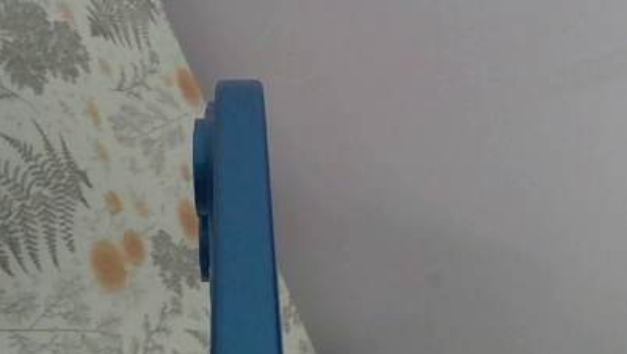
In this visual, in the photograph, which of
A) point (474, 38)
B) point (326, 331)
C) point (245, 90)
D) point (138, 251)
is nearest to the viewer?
point (245, 90)

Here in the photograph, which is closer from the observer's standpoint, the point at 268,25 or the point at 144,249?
the point at 144,249

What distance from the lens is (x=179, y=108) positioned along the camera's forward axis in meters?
0.701

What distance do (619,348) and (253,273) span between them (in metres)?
0.817

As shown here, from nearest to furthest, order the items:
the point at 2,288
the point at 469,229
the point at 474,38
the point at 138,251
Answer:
1. the point at 2,288
2. the point at 138,251
3. the point at 474,38
4. the point at 469,229

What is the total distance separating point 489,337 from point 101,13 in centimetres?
57.0

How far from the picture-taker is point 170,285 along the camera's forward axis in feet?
1.864

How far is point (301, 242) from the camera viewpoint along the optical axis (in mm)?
844

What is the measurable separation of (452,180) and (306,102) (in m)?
0.189

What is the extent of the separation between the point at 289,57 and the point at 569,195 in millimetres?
346

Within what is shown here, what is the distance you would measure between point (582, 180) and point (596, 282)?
117mm

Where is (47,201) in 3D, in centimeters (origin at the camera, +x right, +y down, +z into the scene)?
(-18.7, 1.7, 45.9)

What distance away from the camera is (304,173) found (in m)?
0.824

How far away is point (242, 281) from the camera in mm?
82

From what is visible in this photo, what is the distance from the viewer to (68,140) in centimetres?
50.3

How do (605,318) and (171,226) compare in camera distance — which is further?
(605,318)

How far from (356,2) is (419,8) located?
6.9 cm

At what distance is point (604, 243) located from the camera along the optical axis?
0.777 metres

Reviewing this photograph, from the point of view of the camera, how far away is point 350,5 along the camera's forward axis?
76.9 centimetres

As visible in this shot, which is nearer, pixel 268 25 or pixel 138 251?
pixel 138 251

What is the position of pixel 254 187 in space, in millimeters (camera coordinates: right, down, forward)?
(-8, 1, 92)

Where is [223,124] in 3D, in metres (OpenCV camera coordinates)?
(-0.013, -0.008, 0.099)

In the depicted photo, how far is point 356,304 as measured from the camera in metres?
0.850
